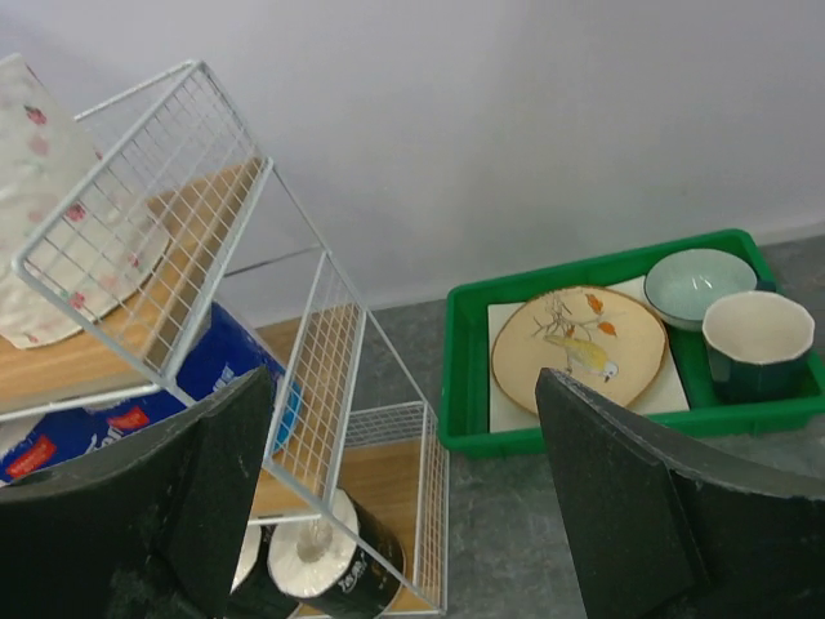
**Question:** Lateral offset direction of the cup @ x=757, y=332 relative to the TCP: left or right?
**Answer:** Right

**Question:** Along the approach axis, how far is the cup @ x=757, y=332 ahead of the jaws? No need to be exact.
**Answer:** 19 cm

